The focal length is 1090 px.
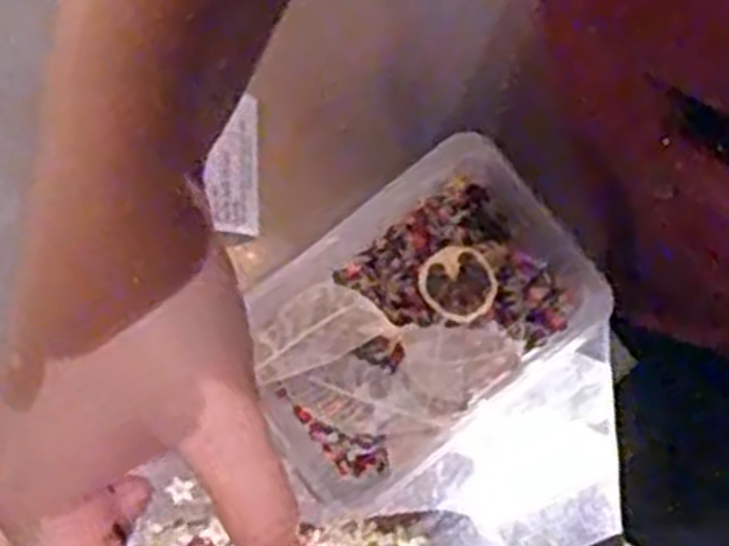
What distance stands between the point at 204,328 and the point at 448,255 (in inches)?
12.72

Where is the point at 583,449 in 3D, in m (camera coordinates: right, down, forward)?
(0.115, 0.093, 0.567)

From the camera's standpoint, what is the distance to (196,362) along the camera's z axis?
0.838 ft

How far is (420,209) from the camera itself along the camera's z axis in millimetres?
576

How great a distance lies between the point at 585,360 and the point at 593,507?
76 mm

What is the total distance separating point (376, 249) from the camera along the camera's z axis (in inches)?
22.56

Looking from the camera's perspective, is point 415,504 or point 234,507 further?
point 415,504

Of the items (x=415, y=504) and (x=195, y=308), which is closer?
(x=195, y=308)

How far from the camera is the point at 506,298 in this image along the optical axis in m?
0.569

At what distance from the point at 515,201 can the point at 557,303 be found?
0.058 metres

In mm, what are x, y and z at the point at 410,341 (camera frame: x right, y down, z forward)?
(24, 35, 563)

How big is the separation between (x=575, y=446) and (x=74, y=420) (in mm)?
367

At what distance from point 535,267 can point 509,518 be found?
132mm

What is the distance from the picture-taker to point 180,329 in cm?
25.4

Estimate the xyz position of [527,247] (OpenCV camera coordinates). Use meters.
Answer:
(0.085, -0.013, 0.569)

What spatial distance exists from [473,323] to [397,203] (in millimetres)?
74

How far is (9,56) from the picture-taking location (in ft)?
2.144

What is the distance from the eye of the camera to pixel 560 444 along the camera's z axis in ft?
1.863

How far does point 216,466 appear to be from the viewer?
0.853ft

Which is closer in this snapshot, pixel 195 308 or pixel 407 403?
pixel 195 308

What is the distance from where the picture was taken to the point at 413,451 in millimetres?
556
